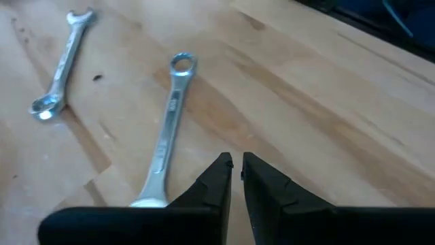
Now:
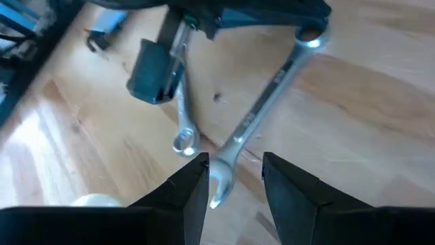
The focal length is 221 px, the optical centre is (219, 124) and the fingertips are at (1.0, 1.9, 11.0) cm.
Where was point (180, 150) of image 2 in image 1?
[35, 112]
